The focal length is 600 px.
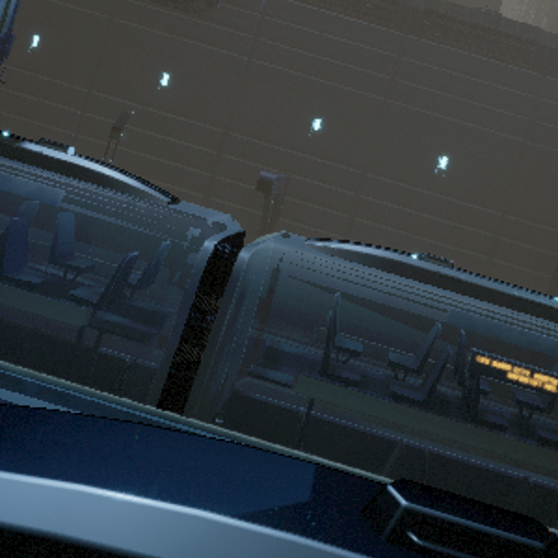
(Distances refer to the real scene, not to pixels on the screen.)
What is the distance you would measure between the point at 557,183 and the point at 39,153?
2070 cm

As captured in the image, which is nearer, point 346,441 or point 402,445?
point 402,445

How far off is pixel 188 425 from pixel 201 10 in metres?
19.9

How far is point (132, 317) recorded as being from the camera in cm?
934

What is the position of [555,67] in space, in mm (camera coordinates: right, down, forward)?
(11475, -8709, 22271)

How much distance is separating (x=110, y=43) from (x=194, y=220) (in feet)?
27.0

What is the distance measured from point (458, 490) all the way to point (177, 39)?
2080 cm

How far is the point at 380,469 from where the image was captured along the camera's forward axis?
10.1 metres

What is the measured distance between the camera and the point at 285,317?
22927 mm

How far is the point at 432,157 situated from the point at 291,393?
1298 cm

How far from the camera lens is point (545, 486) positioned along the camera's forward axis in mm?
9710

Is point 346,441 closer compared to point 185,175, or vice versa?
point 346,441

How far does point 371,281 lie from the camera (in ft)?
81.9

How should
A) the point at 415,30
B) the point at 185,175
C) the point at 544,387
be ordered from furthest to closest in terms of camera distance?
1. the point at 185,175
2. the point at 415,30
3. the point at 544,387

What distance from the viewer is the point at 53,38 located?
25.4 metres

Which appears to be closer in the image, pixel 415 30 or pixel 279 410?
pixel 279 410

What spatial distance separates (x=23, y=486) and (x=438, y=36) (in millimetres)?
24987

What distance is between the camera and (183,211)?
25762 mm

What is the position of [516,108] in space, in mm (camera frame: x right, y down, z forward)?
(9699, -6916, 22465)

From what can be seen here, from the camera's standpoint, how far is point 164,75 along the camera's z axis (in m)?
24.7

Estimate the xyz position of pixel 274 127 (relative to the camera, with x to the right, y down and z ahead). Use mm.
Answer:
(-173, -6388, 24486)

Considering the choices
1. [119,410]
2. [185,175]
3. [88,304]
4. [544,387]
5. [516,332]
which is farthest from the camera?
[185,175]

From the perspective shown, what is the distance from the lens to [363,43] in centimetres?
2323
